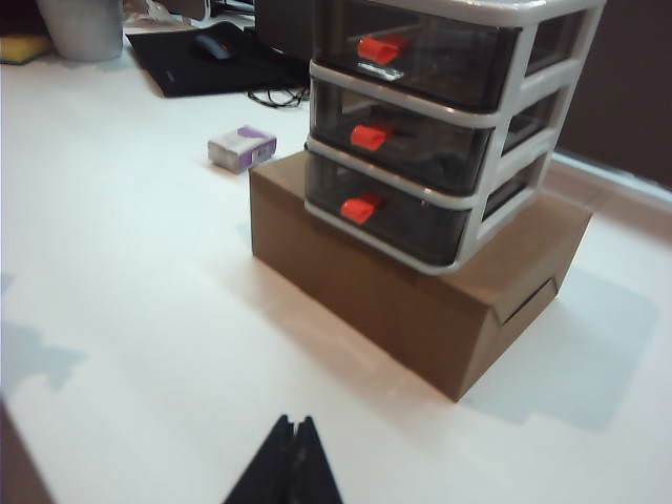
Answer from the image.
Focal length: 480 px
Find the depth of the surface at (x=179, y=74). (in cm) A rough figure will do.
Depth: 81 centimeters.
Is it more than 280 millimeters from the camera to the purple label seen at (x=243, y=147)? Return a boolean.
true
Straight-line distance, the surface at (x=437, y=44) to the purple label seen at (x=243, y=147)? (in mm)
Around 384 millimeters, point to point.
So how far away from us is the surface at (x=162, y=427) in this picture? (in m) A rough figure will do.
Close to 0.31 meters.
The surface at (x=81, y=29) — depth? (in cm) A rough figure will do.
Approximately 86 centimeters.
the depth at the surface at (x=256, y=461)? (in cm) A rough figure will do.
About 8 centimeters.
